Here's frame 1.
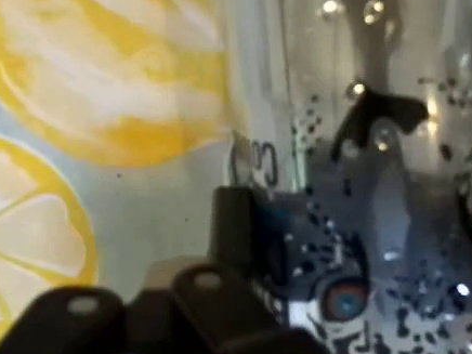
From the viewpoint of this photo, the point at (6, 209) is 0.222 m away.
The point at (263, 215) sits 0.158 m from the camera.
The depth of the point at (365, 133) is 0.147 m.
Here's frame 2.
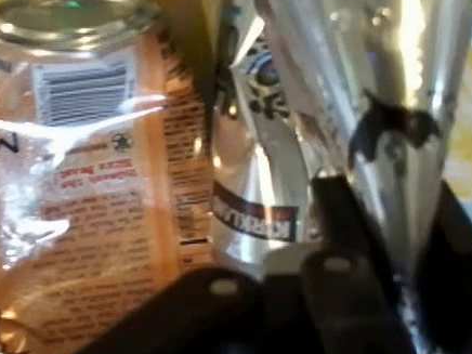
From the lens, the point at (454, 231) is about 0.141 m away.
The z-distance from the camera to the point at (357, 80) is 0.145 m.
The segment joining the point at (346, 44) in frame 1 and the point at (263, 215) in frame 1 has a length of 0.038 m.
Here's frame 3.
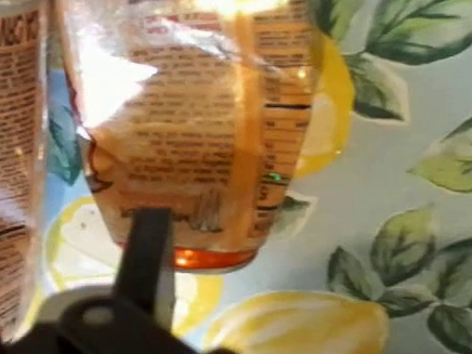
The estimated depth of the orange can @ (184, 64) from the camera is 0.252 m.
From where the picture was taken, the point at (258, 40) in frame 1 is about 0.152 m away.
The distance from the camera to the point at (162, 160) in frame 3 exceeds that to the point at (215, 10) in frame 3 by 0.036 m.
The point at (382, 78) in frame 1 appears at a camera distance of 0.144 m.
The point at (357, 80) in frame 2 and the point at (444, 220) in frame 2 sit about 0.030 m from each other.
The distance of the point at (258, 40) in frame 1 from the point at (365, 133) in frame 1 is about 0.027 m.
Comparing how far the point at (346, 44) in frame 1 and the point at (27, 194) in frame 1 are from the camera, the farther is the point at (27, 194) in frame 1.
